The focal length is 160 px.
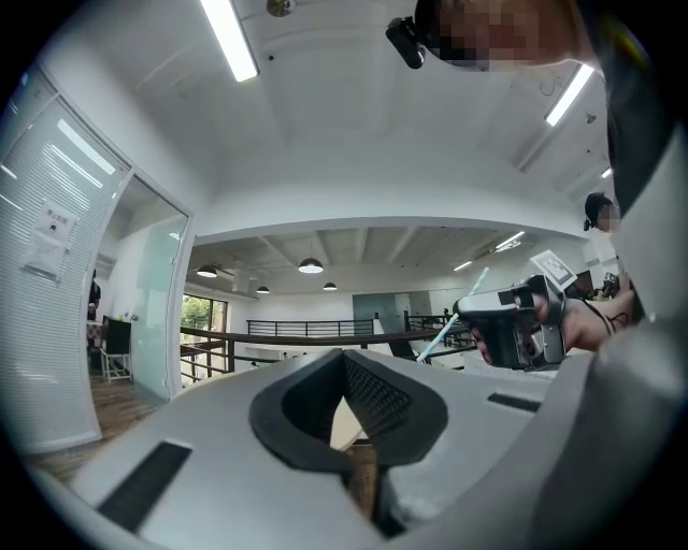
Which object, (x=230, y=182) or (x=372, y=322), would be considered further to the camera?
(x=372, y=322)

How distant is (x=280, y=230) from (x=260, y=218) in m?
0.256

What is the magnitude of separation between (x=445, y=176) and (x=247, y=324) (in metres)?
8.269

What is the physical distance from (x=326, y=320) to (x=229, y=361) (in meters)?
5.522

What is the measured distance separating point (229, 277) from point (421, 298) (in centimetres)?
764.4

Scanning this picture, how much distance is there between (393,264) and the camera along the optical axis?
7094 mm

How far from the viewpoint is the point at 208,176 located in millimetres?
1607

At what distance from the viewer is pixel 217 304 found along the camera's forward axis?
209.56 inches

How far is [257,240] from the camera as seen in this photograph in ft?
13.918

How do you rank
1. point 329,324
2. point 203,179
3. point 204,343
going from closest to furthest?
point 203,179
point 204,343
point 329,324

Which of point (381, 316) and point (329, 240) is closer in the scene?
point (329, 240)

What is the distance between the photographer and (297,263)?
6.316 m

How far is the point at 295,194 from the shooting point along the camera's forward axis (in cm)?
168.6

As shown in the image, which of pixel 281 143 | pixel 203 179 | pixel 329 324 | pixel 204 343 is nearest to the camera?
pixel 203 179

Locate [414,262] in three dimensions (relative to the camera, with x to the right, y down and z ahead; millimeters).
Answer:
(3185, -462, 6848)

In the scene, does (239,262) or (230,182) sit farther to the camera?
(239,262)

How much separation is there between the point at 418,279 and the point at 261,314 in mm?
7297

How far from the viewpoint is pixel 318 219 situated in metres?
1.568

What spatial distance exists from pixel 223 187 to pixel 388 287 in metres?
6.613

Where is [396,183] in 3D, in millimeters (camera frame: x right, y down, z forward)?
(609, -1029, 1663)

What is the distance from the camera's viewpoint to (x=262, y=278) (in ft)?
22.625

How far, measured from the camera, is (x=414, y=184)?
5.420 feet

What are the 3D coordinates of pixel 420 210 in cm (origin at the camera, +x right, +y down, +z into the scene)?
(82.7, -67.0, 155.8)
